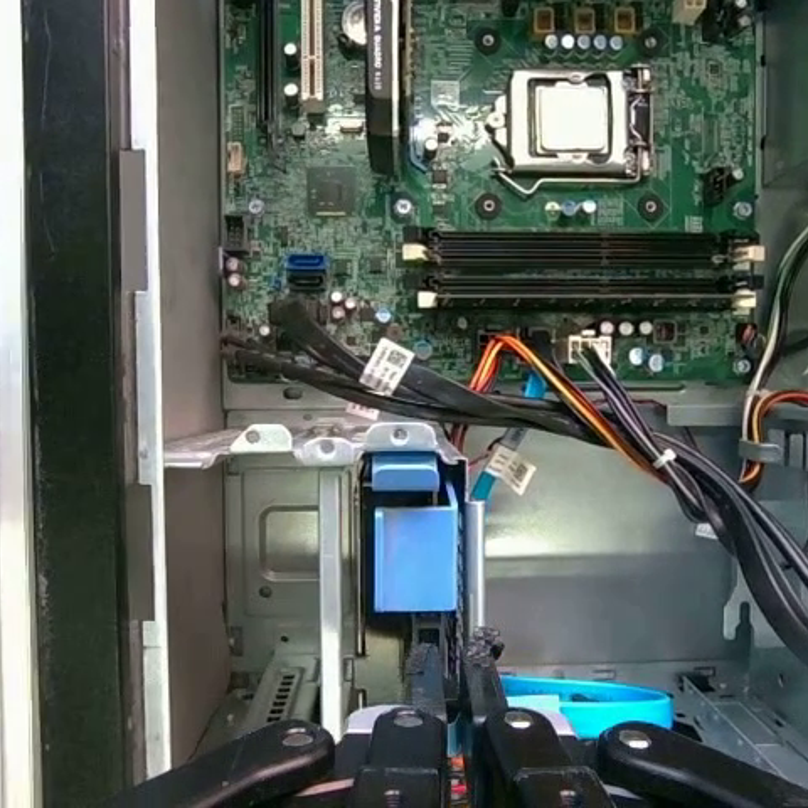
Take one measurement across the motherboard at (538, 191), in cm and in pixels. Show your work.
Real span ≈ 24.5 cm
Edges: (224, 191), (754, 191)
Span in pixels = 754 - 224 = 530 px
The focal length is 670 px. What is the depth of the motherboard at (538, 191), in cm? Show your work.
Depth = focal length * real span / span in pixels = 670 * 24.5 / 530 = 31.0 cm
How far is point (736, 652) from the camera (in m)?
0.33
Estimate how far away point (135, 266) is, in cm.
15.0
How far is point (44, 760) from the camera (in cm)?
14.8
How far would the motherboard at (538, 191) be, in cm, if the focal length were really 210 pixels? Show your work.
Depth = focal length * real span / span in pixels = 210 * 24.5 / 530 = 9.7 cm
